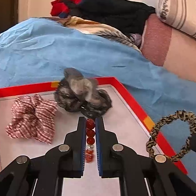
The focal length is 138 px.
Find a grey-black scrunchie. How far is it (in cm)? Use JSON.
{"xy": [83, 95], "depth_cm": 19.6}
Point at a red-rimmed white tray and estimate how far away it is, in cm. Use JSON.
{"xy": [137, 108], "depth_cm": 26.2}
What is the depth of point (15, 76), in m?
0.286
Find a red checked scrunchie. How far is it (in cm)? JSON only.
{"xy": [31, 117], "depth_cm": 18.1}
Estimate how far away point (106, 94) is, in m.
0.220
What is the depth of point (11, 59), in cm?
32.9
